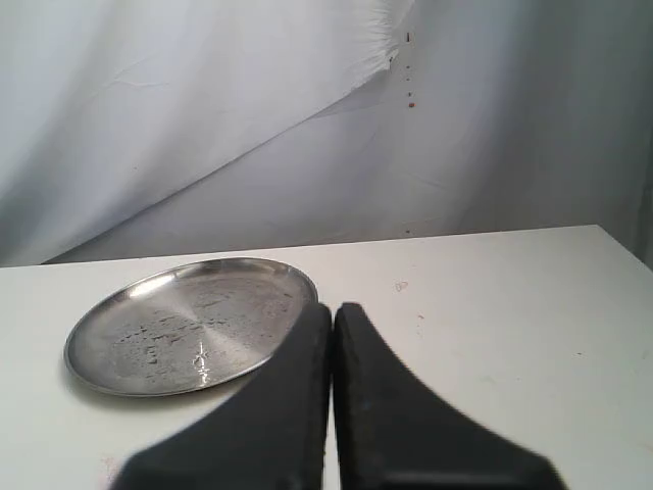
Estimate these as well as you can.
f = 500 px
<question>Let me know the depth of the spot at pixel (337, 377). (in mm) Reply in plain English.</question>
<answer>The distance between the lens and the spot at pixel (337, 377) is 100 mm.</answer>
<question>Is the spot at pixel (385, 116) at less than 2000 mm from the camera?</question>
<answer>Yes.</answer>
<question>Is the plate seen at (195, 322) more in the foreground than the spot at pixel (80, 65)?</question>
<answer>Yes.</answer>
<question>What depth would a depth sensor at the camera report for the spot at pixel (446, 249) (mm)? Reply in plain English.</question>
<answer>The scene depth at the spot at pixel (446, 249) is 679 mm.</answer>
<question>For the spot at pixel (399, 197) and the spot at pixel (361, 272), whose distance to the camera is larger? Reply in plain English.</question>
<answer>Checking the spot at pixel (399, 197) against the spot at pixel (361, 272), the farther from the camera turns out to be the spot at pixel (399, 197).</answer>
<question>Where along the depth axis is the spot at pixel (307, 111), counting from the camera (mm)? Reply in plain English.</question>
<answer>Relative to the camera, the spot at pixel (307, 111) sits at a depth of 877 mm.</answer>
